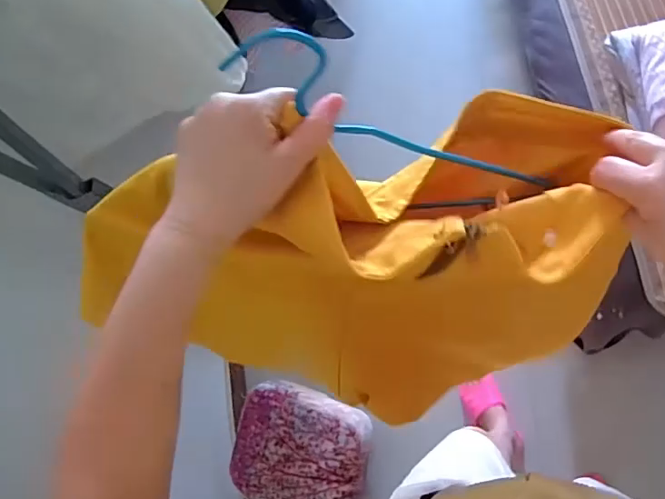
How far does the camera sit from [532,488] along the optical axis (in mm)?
401

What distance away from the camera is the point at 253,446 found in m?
1.228

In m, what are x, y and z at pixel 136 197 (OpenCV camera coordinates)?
(-0.156, -0.041, 0.420)

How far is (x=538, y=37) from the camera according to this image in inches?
38.54

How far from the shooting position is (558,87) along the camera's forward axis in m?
0.927

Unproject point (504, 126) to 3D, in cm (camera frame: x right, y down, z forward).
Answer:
(13.1, -9.9, 42.0)

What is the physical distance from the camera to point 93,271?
484mm

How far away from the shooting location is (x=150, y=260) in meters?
0.328

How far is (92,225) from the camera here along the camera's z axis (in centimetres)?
45.5

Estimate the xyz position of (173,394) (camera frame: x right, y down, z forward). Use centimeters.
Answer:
(-10.4, 8.7, 33.6)

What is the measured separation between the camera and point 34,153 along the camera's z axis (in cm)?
82.4

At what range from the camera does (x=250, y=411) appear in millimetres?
1273
